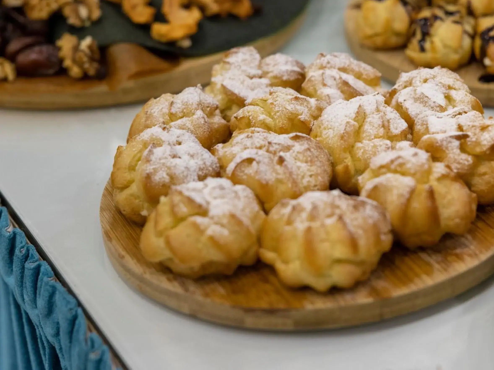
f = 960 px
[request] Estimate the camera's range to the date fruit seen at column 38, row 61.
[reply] 72.4 cm
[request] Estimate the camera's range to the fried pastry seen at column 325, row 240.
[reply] 47.3 cm
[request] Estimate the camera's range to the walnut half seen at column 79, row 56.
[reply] 71.9 cm
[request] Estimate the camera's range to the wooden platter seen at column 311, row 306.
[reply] 48.1 cm
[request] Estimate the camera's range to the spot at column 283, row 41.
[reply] 81.0 cm
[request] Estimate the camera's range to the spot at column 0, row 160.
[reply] 65.8 cm
